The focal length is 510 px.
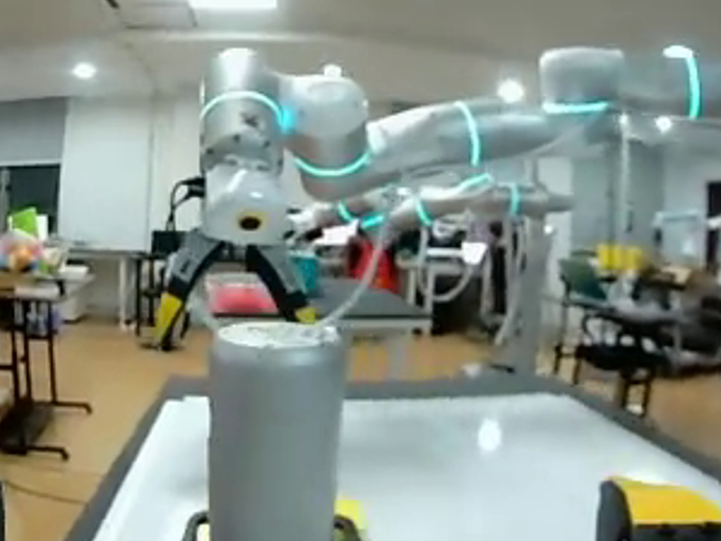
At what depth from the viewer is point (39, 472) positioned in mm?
1677

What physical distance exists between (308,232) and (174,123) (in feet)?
11.625

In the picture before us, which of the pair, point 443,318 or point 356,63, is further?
point 443,318

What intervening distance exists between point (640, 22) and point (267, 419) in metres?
3.994

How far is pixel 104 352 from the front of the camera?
3714mm

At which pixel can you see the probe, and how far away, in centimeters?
(272, 421), 14.9 centimeters

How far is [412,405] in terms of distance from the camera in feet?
2.302

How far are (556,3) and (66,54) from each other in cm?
392.3

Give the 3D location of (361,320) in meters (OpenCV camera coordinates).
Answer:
(0.005, 0.156, 1.572)

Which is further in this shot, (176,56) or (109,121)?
(109,121)

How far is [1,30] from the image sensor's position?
290.1cm

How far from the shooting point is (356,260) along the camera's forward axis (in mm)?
4621

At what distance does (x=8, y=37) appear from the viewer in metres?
3.052

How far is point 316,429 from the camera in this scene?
6.15 inches

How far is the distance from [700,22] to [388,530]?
395.1 cm

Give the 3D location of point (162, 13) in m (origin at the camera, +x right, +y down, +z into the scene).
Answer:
(-1.410, -1.898, 3.183)

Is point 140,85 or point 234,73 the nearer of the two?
point 234,73

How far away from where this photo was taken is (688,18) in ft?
8.991
